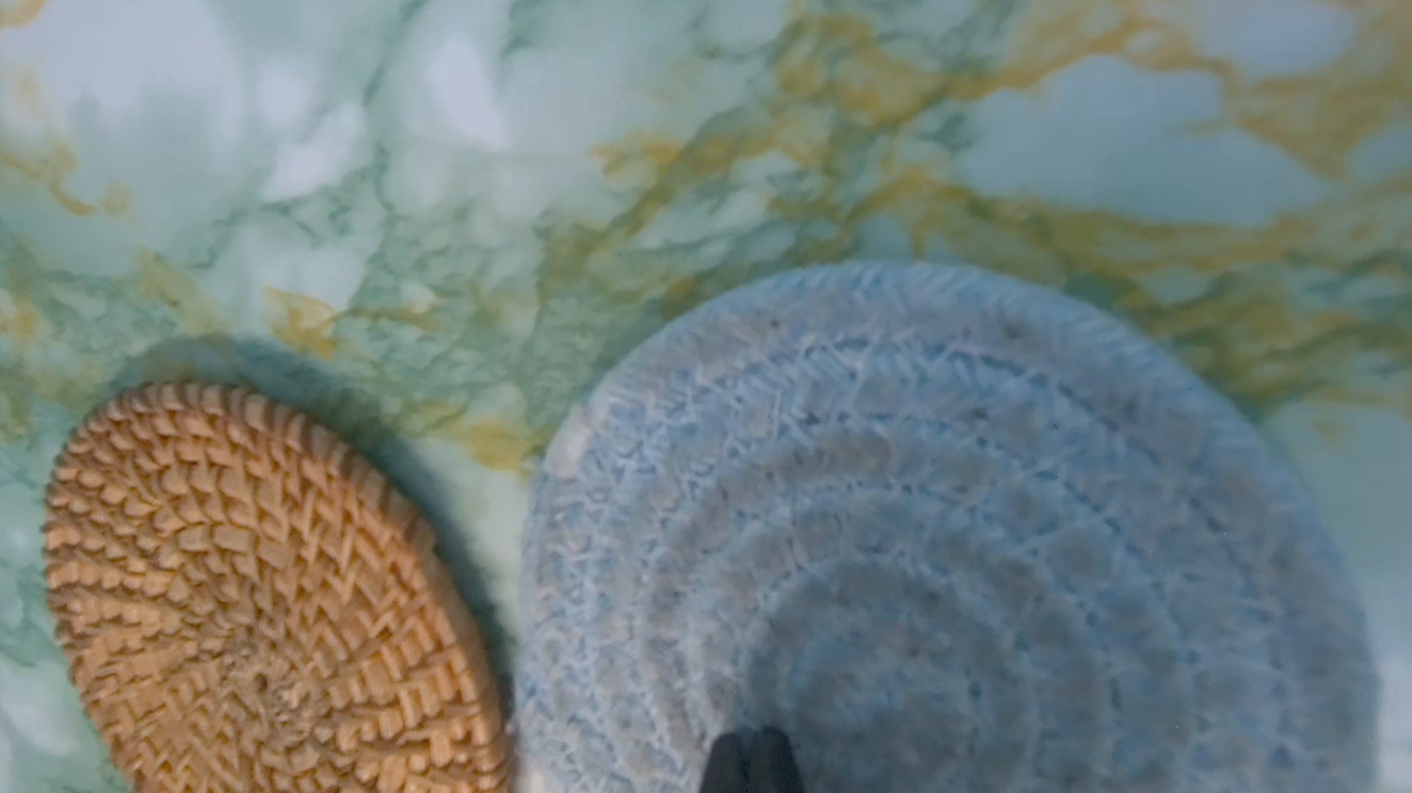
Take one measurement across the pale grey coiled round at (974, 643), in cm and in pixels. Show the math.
Actual size ≈ 10.1 cm
Edge pixels: (523, 622), (1370, 663)
Apparent size = √((1370 − 523)² + (663 − 622)²) = 848 px
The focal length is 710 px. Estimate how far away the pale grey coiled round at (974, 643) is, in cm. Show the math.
Distance = focal length × actual size / apparent size = 710 × 10.1 / 848 = 8.5 cm
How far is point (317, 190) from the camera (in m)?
0.107
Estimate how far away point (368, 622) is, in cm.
11.5
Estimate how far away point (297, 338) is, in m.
0.115
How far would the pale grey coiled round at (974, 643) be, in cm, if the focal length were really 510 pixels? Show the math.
Distance = focal length × actual size / apparent size = 510 × 10.1 / 848 = 6.1 cm
